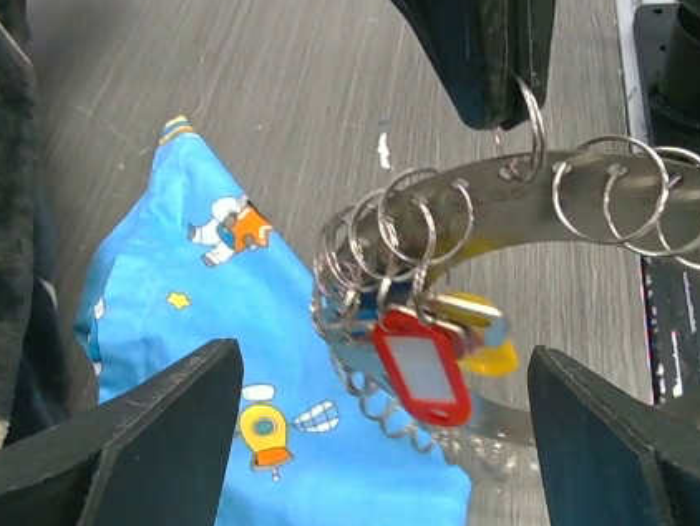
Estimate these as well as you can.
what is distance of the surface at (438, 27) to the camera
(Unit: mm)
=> Approximately 131 mm.
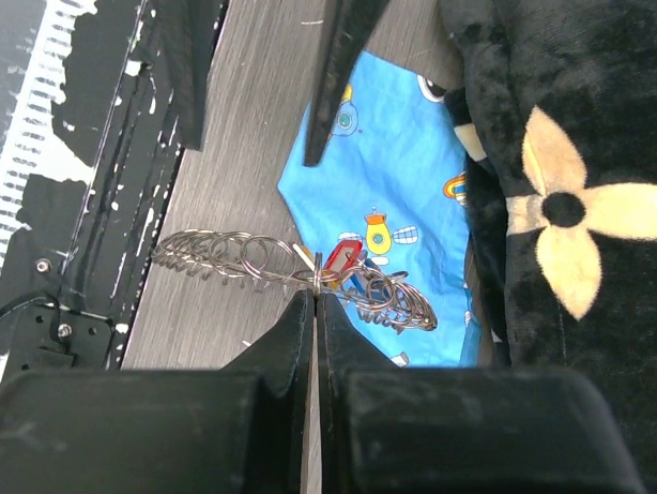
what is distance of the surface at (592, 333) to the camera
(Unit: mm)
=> Approximately 282 mm.
